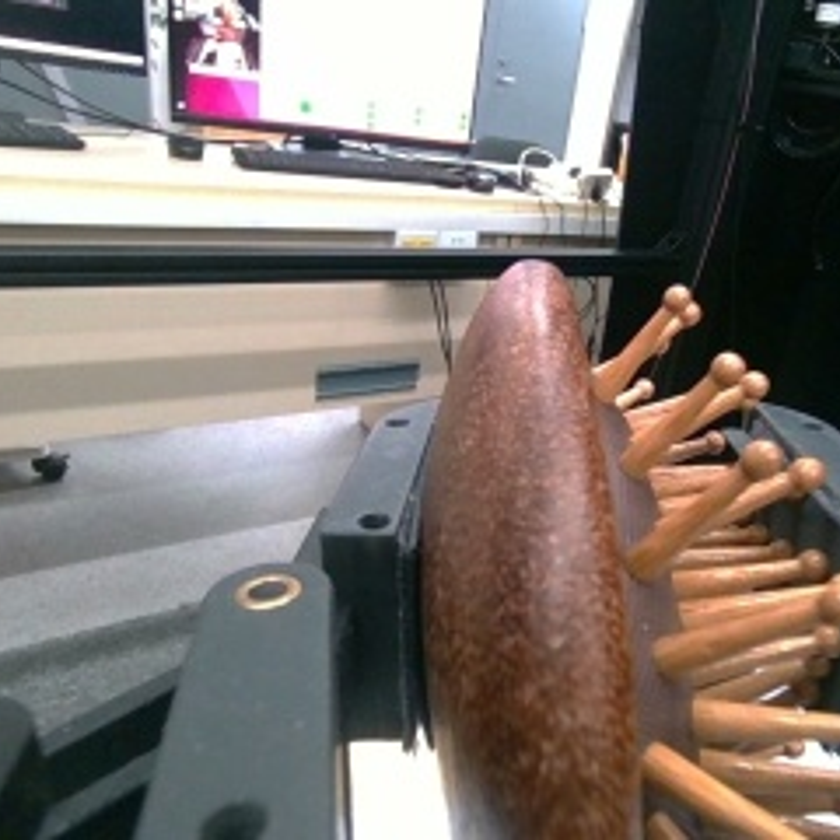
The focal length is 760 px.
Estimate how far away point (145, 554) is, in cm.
148.6
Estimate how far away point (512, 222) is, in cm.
146.3
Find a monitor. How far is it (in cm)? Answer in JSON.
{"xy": [330, 71], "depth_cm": 150.6}
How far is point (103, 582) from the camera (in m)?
1.395
